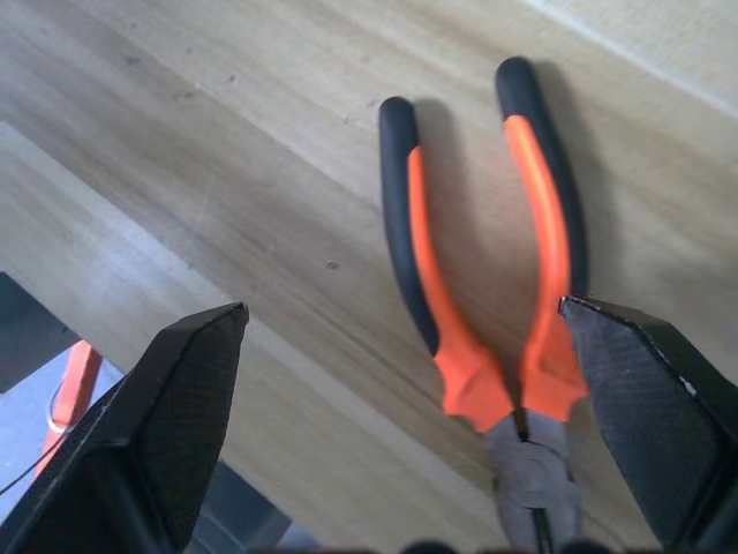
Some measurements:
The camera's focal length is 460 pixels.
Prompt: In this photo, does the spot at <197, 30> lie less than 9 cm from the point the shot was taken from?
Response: No

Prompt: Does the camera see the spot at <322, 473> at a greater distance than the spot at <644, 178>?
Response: Yes

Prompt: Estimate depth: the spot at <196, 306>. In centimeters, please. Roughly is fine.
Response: 17

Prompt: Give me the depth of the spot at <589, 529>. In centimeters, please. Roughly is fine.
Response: 14

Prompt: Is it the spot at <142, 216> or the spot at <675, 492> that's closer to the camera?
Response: spot at <675, 492>

